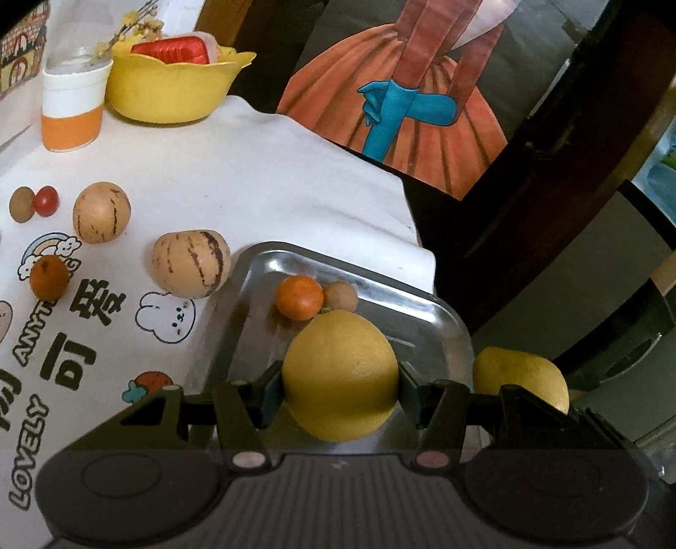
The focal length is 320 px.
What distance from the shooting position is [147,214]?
21.9 cm

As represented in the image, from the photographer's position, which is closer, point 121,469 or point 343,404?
point 121,469

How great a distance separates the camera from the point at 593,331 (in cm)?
50.7

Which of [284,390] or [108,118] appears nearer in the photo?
[284,390]

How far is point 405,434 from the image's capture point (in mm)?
195

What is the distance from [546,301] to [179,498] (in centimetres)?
81.4

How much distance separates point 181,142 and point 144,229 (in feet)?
0.539

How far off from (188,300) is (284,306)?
66 mm

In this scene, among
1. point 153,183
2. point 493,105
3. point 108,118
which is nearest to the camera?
point 153,183

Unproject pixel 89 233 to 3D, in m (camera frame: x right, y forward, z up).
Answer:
(-0.175, 0.163, 0.042)

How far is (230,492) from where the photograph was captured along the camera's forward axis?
48 millimetres

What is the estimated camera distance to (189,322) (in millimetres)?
182

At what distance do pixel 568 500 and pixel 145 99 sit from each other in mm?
427

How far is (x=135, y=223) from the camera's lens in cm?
20.7

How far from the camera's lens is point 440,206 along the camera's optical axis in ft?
2.959

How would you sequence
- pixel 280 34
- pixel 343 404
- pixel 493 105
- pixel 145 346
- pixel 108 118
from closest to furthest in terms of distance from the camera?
pixel 343 404 → pixel 145 346 → pixel 108 118 → pixel 280 34 → pixel 493 105

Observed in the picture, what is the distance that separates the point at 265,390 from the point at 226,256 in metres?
0.104

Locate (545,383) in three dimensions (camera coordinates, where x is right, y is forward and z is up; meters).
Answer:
(0.107, 0.134, -0.047)

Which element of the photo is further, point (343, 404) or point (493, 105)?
point (493, 105)

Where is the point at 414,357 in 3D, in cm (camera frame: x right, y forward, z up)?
(5.9, 24.4, -5.2)

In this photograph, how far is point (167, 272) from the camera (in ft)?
0.536

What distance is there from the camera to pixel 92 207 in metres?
0.158

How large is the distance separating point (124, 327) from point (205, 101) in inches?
11.79
